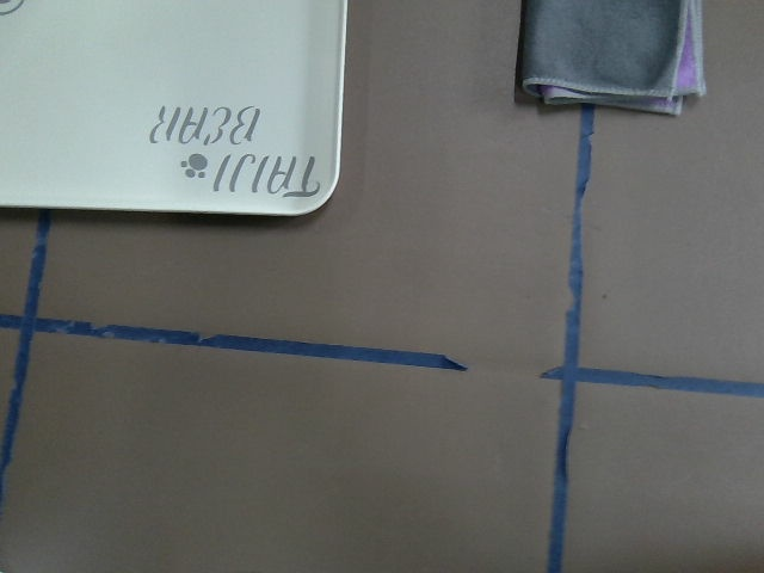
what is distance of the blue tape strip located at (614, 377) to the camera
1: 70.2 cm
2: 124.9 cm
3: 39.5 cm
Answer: 3
